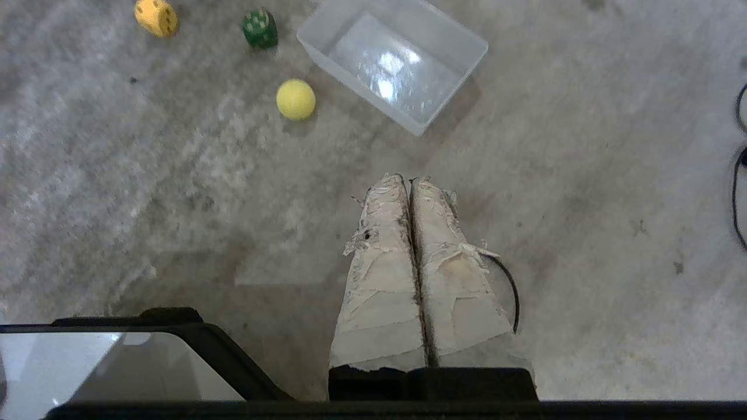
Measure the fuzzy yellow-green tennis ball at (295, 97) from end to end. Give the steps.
Actual size ~ 6.6 cm
Edge pixels: (295, 79), (295, 120)
Size in pixels = 120 - 79 = 41 px
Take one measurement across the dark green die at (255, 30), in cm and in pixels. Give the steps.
Actual size ~ 5.5 cm
Edge pixels: (244, 34), (275, 25)
Size in pixels = sqrt((275 - 244)**2 + (34 - 25)**2) = 32 px
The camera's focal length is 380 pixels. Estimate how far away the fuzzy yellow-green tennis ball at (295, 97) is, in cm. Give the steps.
Distance from the camera = focal length * actual size / size in pixels = 380 * 6.6 / 41 = 61.2 cm
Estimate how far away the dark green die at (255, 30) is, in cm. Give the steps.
Distance from the camera = focal length * actual size / size in pixels = 380 * 5.5 / 32 = 65.3 cm
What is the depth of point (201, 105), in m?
0.679
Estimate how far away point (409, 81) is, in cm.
66.9
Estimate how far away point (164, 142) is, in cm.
67.0
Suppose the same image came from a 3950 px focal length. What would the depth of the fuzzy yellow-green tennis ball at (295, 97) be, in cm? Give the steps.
Distance from the camera = focal length * actual size / size in pixels = 3950 * 6.6 / 41 = 635.9 cm
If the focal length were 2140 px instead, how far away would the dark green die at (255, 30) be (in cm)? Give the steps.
Distance from the camera = focal length * actual size / size in pixels = 2140 * 5.5 / 32 = 367.8 cm
